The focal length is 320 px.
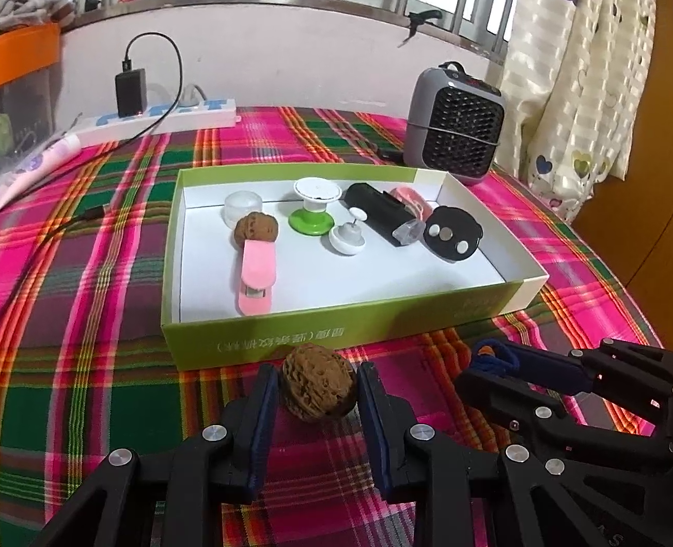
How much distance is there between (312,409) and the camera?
103 millimetres

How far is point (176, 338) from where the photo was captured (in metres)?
0.115

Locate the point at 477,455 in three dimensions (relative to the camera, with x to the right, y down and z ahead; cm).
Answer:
(3.9, 4.8, 7.0)

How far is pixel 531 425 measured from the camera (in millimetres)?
92

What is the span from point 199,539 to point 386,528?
9.4 cm

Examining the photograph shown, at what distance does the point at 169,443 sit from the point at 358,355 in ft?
0.335

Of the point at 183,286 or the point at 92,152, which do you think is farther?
the point at 92,152

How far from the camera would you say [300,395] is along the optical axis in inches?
4.12

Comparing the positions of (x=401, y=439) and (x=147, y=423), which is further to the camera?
(x=147, y=423)

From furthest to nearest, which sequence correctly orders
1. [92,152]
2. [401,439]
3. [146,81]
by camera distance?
[146,81] > [92,152] > [401,439]

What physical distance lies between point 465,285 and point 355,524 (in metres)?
0.172

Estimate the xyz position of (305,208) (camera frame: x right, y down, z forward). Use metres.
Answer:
(-0.021, -0.046, 0.219)

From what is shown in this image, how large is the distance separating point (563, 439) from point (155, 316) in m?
0.196

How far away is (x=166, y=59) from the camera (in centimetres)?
40.3

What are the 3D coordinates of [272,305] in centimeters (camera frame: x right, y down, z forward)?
(-3.5, 1.8, 17.3)

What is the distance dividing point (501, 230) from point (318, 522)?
0.235 meters

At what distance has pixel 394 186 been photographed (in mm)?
275

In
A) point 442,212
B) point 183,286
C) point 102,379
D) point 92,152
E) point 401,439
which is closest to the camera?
point 401,439

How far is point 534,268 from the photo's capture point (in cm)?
20.3

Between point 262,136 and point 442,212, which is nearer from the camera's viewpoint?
point 442,212

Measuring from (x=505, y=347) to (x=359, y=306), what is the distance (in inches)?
3.06

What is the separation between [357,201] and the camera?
0.247 meters

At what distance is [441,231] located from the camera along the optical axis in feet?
0.750
